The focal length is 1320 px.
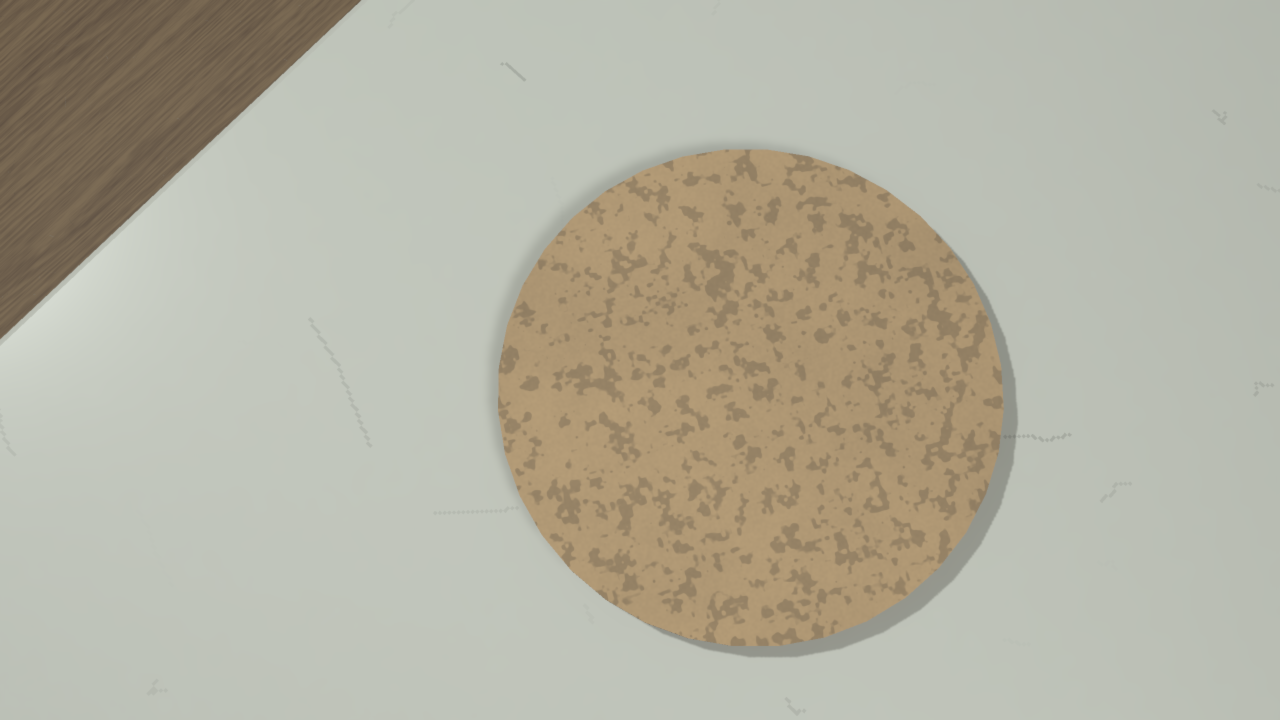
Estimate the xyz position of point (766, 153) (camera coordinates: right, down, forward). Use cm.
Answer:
(2.5, -4.0, 25.5)

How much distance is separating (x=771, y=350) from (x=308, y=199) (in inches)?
3.73

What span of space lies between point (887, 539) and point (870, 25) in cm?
10.3

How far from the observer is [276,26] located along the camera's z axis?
1.245m

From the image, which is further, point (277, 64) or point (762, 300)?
point (277, 64)

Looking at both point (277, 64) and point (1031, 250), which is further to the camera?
point (277, 64)

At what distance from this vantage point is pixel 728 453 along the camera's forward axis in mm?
243

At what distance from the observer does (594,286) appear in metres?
0.249

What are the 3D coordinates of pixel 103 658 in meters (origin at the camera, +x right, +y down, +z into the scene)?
(-0.097, 0.054, 0.239)

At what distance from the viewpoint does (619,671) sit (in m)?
0.239

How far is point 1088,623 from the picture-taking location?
241 millimetres

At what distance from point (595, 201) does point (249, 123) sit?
0.071m

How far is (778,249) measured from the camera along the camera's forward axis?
0.251m

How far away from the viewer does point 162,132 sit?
1.223 m

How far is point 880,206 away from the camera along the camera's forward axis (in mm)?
253

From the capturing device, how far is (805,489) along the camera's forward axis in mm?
242

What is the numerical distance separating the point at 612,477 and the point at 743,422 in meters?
0.026

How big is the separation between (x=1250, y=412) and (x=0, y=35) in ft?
4.153

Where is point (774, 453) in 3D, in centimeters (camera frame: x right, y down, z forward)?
(2.5, 1.7, 24.3)

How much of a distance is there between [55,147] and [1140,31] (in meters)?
1.158
